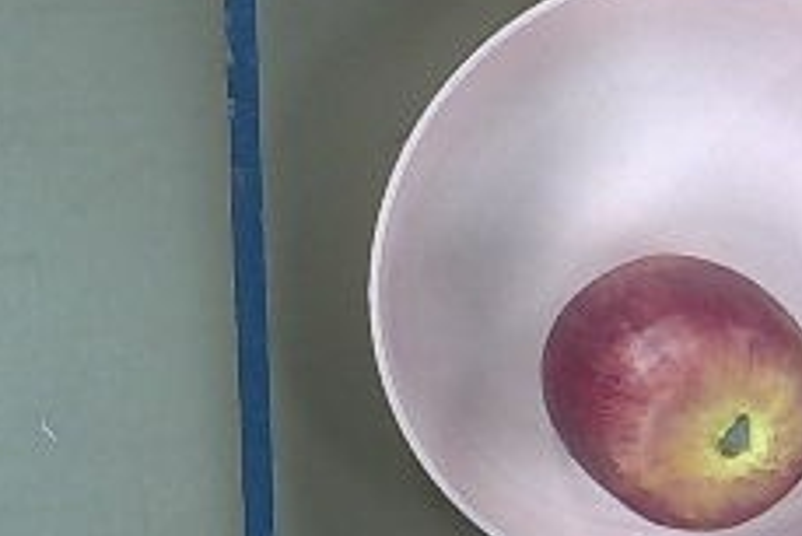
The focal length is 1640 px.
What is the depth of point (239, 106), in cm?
50.8
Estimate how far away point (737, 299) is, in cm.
46.4
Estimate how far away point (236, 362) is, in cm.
52.2
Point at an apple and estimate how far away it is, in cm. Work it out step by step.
Pixel: (677, 369)
Edges: (583, 288), (787, 491)
Size in pixels = √((787 − 583)² + (491 − 288)²) = 288 px
True size ≈ 8.0 cm
Depth = focal length × true size ÷ size in pixels = 1640 × 8.0 ÷ 288 = 45.6 cm
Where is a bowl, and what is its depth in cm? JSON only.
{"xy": [740, 113], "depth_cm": 50.8}
